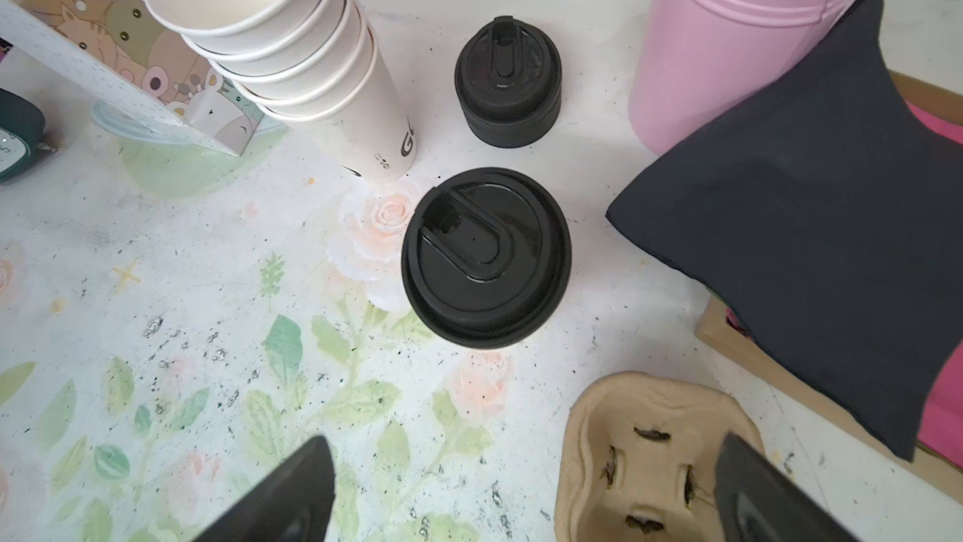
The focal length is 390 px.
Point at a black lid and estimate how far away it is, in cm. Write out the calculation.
Pixel: (485, 245)
Edge pixels: (402, 258), (571, 258)
Apparent span = 571 - 402 = 169 px
Real span ~ 8.3 cm
Depth = focal length * real span / apparent span = 390 * 8.3 / 169 = 19.2 cm
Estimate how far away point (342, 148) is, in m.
0.289
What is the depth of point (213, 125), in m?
0.336
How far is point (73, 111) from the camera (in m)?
0.416
